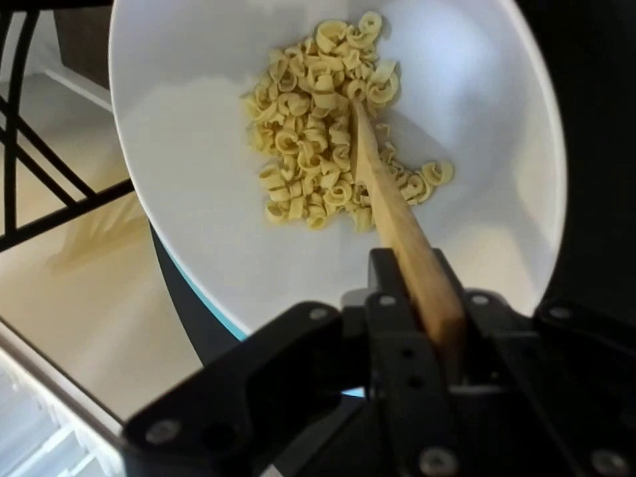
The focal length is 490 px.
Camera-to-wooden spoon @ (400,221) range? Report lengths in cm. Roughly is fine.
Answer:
18 cm from the camera.
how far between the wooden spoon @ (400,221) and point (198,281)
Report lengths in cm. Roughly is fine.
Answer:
My estimate is 24 cm.
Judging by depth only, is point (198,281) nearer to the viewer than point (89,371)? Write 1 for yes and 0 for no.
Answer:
1
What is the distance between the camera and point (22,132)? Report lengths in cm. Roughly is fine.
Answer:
Its depth is about 101 cm.
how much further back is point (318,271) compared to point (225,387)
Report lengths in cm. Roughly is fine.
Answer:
31 cm farther.
